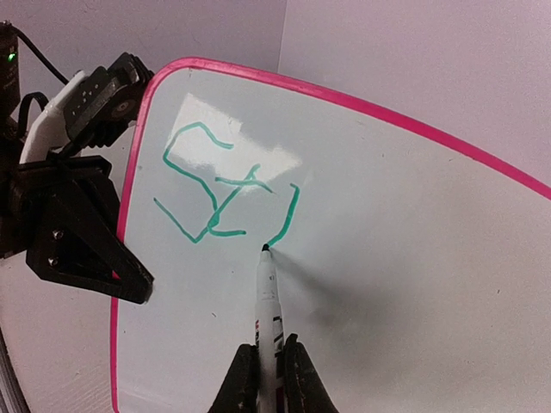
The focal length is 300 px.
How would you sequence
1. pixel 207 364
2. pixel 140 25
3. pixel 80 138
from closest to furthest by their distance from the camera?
pixel 80 138, pixel 207 364, pixel 140 25

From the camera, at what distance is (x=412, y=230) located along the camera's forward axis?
0.389 ft

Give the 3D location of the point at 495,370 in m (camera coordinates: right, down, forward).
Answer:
(0.132, 0.096, 0.120)

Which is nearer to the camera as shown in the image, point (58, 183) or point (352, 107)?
point (352, 107)

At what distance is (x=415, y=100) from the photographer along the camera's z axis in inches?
19.53

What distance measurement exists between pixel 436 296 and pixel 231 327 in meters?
0.104

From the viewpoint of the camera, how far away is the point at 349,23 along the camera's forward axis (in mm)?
516

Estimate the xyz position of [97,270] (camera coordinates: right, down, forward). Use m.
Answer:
(-0.102, 0.038, 0.154)

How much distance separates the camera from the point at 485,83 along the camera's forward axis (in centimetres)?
37.1

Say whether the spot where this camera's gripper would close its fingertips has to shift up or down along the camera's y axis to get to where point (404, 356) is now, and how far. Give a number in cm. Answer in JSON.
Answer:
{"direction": "down", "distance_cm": 2.6}

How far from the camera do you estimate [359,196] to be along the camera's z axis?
0.121 metres

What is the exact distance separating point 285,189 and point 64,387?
322 millimetres

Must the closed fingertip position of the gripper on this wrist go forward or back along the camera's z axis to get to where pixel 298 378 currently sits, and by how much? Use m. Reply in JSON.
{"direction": "back", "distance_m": 0.026}

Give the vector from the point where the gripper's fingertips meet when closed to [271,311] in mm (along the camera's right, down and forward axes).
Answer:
(-1, -14, 7)

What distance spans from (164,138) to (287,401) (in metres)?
0.119

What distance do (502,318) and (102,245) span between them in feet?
0.711

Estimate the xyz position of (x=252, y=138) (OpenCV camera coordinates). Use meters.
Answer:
(-0.007, -0.029, 0.125)

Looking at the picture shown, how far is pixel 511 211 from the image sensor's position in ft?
0.349

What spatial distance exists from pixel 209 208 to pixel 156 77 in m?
0.069

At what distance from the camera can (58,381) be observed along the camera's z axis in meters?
0.229

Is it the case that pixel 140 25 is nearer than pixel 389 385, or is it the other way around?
pixel 389 385

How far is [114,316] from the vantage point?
0.164 m

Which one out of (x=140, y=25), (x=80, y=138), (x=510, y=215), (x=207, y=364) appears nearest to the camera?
(x=510, y=215)

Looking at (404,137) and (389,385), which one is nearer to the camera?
(404,137)

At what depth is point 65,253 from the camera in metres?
0.146

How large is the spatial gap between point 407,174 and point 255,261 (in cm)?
7.8

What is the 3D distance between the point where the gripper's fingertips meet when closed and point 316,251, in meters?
0.051
